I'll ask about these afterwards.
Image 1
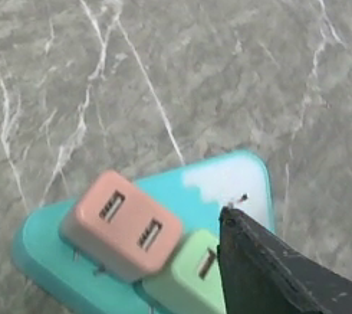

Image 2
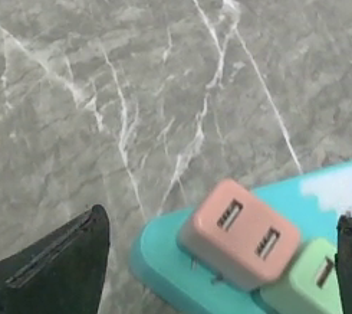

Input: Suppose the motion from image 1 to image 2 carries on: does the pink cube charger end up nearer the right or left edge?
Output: right
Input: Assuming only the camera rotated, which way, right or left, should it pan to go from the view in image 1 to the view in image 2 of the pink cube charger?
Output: left
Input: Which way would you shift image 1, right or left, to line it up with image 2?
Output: right
